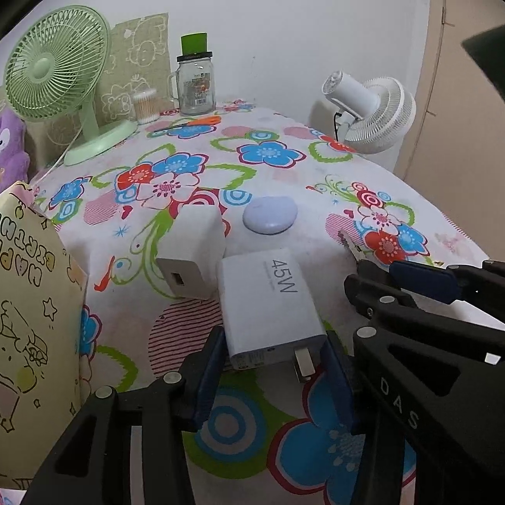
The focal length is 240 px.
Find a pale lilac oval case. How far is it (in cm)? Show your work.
Pixel: (270, 220)
Opposite edges: (242, 216), (297, 215)
Size in pixels = √((297 - 242)² + (216 - 215)²) = 55 px
Actual size ≈ 4.3 cm
Depth = focal length · actual size / size in pixels = 240 · 4.3 / 55 = 18.8 cm
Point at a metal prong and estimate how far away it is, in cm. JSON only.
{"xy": [303, 363], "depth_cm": 9.5}
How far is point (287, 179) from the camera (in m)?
0.229
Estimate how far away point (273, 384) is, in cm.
11.3
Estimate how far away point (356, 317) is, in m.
0.138
